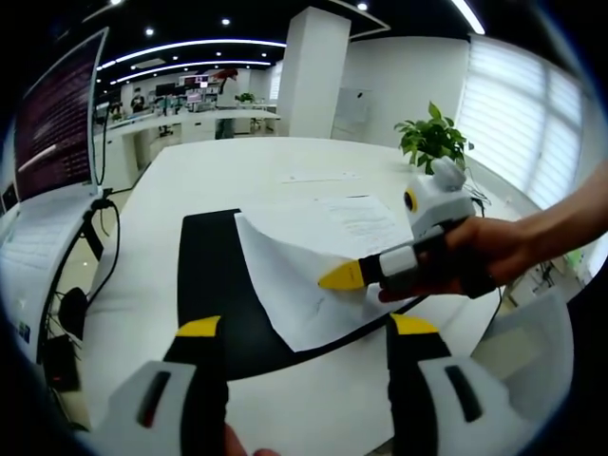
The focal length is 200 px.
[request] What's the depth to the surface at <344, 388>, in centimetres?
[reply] Roughly 16.4 centimetres from the viewpoint.
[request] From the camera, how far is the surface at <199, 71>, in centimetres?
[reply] I'd estimate 483.9 centimetres.
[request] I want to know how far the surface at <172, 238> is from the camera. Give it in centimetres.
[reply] Around 30.6 centimetres.
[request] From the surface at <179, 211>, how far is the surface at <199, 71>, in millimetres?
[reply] roughly 8111 millimetres
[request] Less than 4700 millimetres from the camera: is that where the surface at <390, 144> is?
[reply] Yes
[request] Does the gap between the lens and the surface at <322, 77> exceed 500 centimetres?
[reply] No
